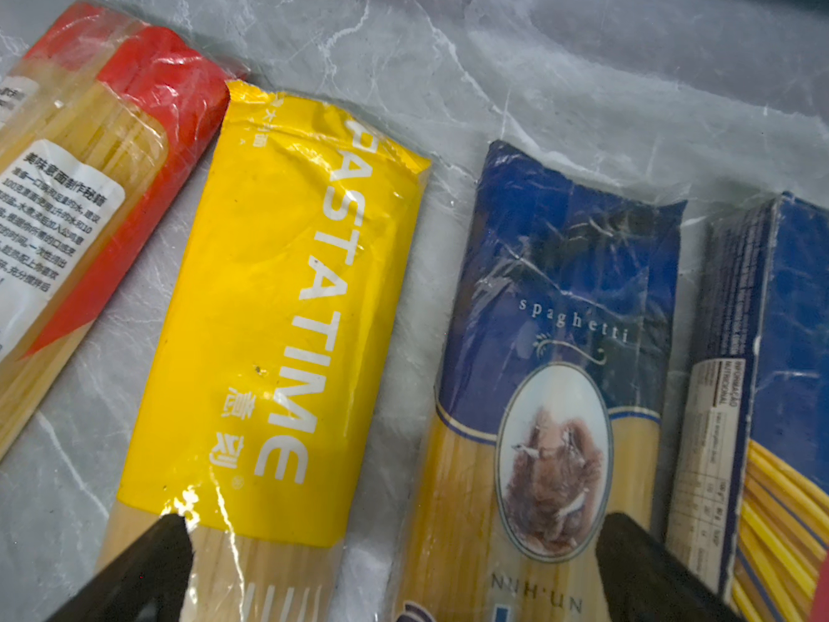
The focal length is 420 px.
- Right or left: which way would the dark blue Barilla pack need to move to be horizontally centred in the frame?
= left
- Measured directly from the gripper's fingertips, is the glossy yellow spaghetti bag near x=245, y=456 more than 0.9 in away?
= Yes
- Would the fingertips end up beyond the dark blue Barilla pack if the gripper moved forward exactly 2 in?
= Yes
